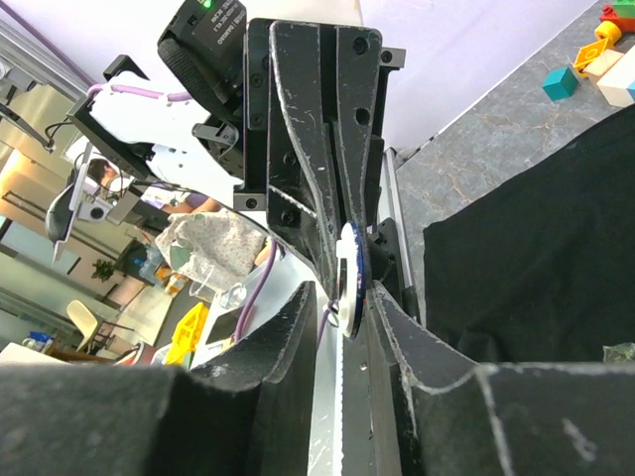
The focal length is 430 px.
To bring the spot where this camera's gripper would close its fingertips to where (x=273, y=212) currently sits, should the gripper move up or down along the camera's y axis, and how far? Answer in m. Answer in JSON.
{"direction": "up", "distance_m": 0.030}

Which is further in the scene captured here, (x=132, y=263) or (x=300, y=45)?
(x=132, y=263)

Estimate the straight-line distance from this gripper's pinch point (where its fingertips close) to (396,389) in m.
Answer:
0.087

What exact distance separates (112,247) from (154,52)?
17.144 feet

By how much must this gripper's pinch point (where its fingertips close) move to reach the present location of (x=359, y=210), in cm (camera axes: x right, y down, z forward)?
(0.9, -2.8, 2.6)

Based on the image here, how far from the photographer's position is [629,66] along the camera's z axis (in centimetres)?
39.1

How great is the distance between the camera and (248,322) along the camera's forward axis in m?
0.829

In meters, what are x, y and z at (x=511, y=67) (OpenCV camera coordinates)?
(0.314, -0.276, 0.673)

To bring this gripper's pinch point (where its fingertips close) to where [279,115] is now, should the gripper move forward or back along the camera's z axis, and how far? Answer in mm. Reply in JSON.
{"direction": "forward", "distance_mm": 61}

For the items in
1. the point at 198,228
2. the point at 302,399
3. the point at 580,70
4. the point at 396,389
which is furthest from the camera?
the point at 198,228

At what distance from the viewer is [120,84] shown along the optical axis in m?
0.455

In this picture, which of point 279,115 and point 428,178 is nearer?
point 279,115

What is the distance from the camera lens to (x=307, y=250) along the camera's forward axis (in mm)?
203

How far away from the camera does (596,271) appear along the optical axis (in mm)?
330

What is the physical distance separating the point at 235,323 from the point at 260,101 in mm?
694

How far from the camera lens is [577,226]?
0.365 meters

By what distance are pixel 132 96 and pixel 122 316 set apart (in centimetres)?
510.7

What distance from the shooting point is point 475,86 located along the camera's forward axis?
2.303 feet

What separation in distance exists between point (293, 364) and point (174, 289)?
180.01 inches

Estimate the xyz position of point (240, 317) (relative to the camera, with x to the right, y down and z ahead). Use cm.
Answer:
(-14.5, 15.3, 83.1)

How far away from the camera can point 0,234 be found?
449.8 centimetres

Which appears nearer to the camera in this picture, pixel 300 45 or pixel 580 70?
pixel 300 45

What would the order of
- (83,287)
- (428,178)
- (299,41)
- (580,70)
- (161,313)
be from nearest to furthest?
(299,41) → (580,70) → (428,178) → (161,313) → (83,287)

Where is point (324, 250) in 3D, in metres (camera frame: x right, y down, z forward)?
(0.003, 0.005, 0.176)

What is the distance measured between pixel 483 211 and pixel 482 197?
2.4cm

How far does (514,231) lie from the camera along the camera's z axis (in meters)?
0.425

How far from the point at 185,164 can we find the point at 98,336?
4.590 metres
